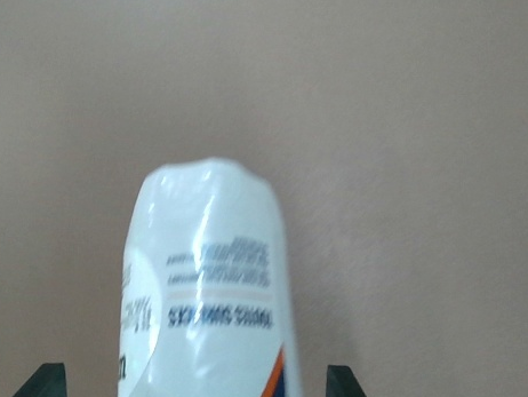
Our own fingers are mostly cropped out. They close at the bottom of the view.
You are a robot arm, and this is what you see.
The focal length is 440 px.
the can at pixel <209, 322> distance from fingertips = 3.2 centimeters
